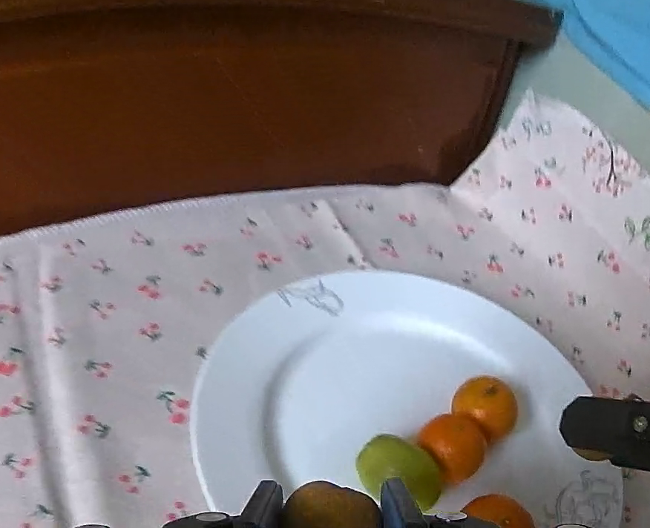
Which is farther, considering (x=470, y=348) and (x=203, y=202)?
(x=203, y=202)

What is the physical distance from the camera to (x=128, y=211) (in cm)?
33.4

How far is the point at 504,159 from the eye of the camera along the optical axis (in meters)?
0.408

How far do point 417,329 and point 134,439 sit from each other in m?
0.158

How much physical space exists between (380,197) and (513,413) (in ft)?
0.670

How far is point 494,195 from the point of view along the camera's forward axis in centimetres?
41.6

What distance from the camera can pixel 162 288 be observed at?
0.293m

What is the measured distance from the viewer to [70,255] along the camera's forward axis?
11.78 inches

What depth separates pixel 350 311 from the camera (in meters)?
0.291

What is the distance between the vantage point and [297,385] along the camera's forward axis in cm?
25.1

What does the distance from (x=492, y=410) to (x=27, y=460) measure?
0.205m

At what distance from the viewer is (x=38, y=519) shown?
179mm

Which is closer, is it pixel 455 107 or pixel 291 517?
pixel 291 517

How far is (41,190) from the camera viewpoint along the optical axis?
1.000ft

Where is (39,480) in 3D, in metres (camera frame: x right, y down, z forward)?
(-0.119, 0.084, 0.193)

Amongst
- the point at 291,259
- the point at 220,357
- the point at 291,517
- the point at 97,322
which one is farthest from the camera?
the point at 291,259

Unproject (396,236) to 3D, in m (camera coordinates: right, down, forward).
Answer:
(0.048, -0.019, 0.371)

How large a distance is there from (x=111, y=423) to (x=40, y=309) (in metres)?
0.086

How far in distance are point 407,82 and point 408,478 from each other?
10.68 inches

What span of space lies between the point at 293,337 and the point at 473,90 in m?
0.245

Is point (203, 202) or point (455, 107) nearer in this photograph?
point (203, 202)

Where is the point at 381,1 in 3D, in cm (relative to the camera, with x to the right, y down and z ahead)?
(3.2, -15.8, 30.4)

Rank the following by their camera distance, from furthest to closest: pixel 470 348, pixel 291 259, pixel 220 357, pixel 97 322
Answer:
pixel 291 259 → pixel 470 348 → pixel 97 322 → pixel 220 357
